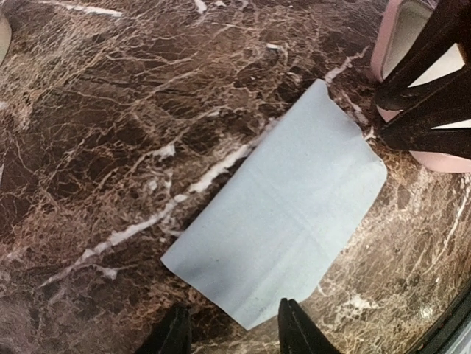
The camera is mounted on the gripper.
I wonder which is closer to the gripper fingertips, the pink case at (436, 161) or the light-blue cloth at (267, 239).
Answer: the light-blue cloth
